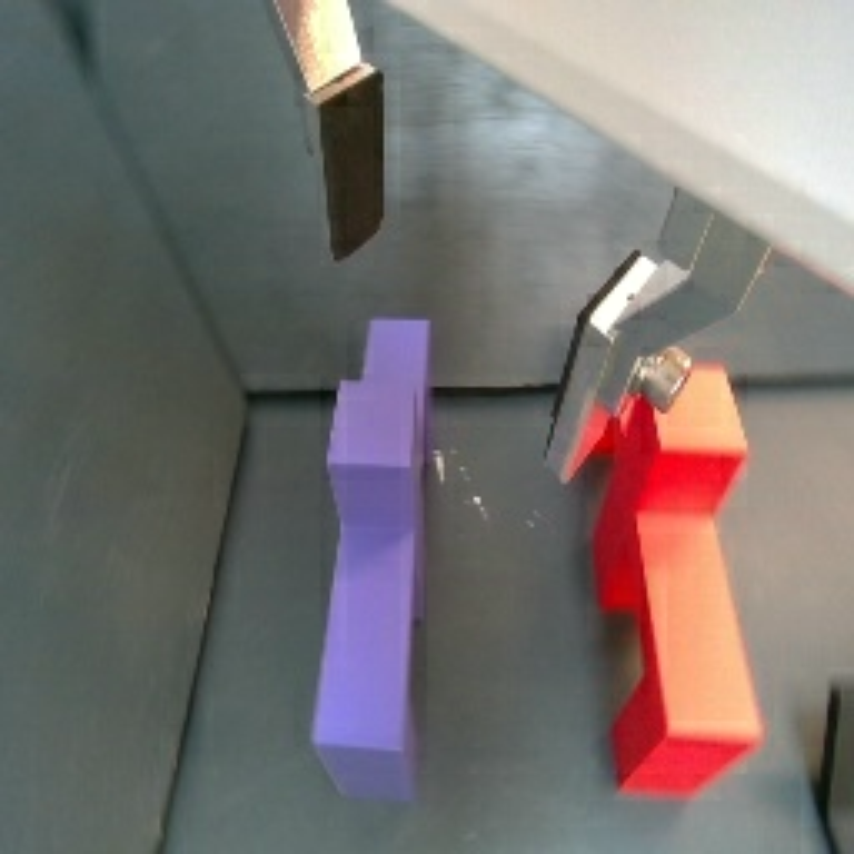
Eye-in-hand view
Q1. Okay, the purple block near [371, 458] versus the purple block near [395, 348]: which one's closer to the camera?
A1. Between the purple block near [371, 458] and the purple block near [395, 348], the one that comes first in depth is the purple block near [371, 458].

